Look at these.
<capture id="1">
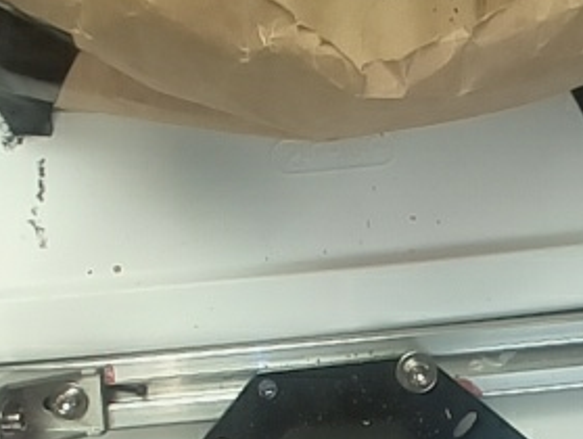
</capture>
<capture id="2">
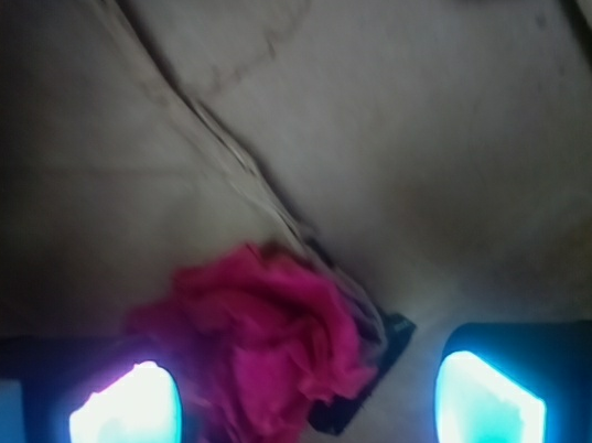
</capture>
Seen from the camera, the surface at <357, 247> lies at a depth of 4.3 inches.
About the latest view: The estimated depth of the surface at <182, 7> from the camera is 3.7 inches.
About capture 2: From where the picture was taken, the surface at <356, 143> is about 4.0 inches away.
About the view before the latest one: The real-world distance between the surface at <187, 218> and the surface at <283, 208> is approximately 1.6 inches.
